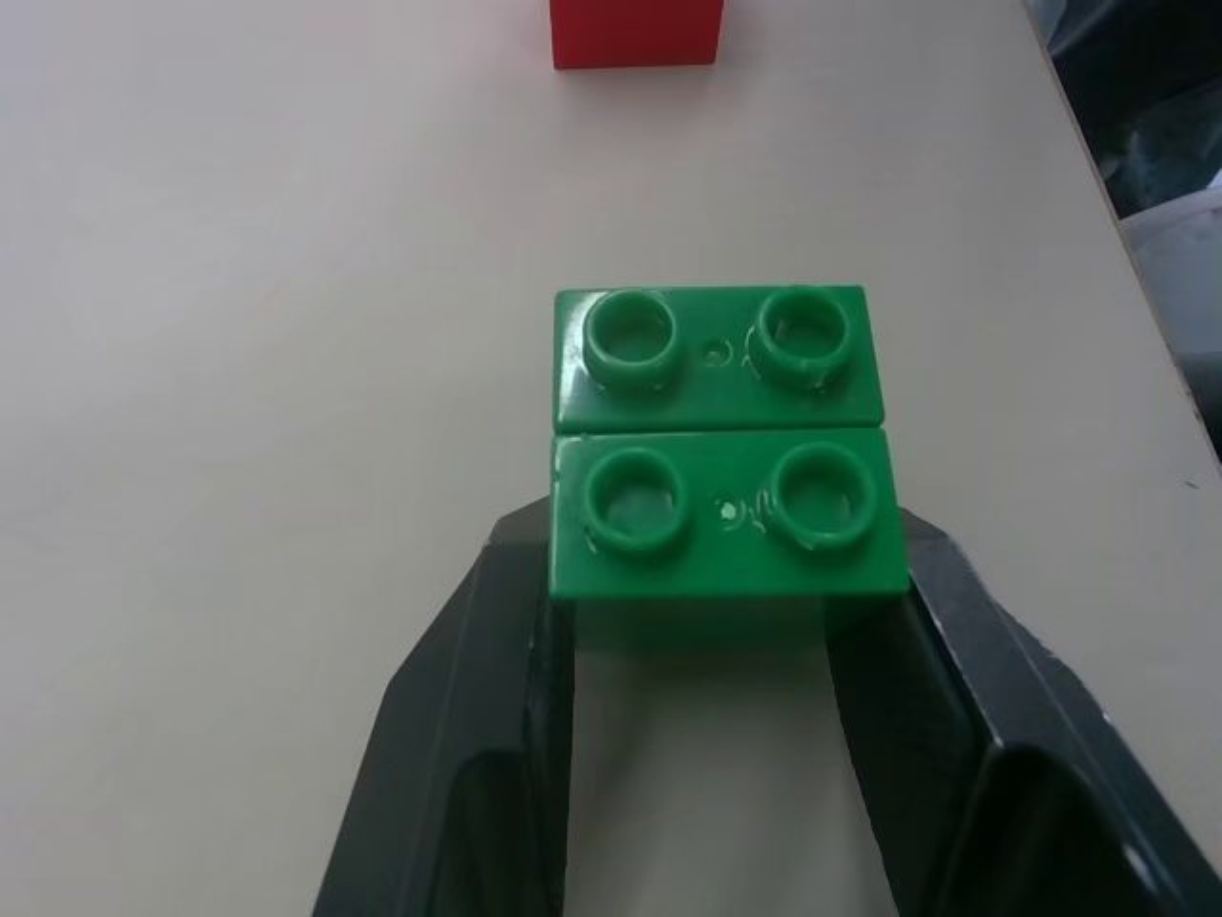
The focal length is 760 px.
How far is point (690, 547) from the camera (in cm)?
7.0
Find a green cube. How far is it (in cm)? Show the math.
Position in the image: (652, 358)
Edge pixels: (555, 362), (873, 354)
Span in the image = sqrt((873 - 555)^2 + (362 - 354)^2) = 318 px
True span: about 3.3 cm
Distance = focal length * true span / span in the image = 760 * 3.3 / 318 = 7.9 cm
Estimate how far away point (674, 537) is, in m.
0.07
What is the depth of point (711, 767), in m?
0.09
